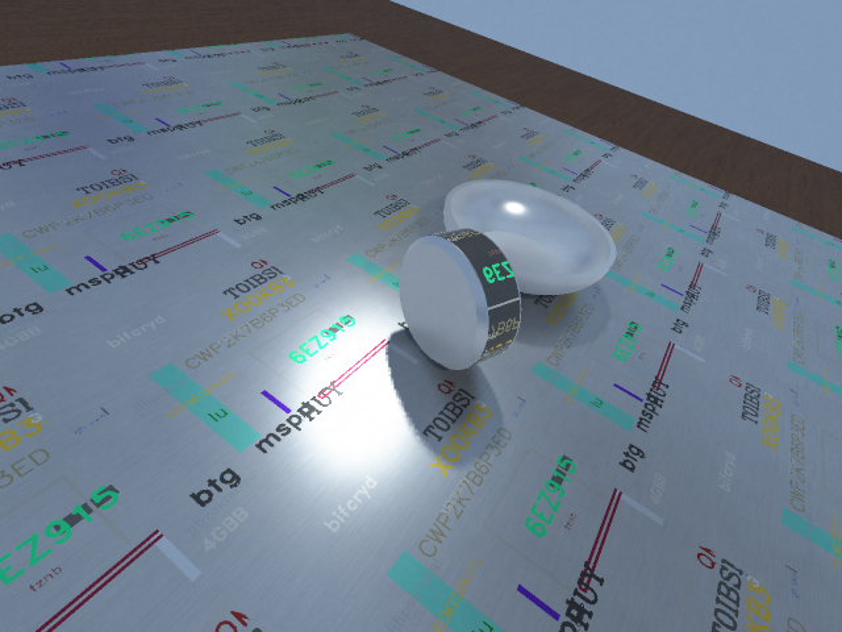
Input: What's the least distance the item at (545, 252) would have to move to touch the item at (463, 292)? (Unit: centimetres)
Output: 3.6
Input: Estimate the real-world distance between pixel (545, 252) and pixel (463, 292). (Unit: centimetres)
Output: 20.4
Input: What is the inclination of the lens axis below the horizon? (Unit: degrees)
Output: 41
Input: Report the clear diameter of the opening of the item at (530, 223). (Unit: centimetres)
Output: 13.8
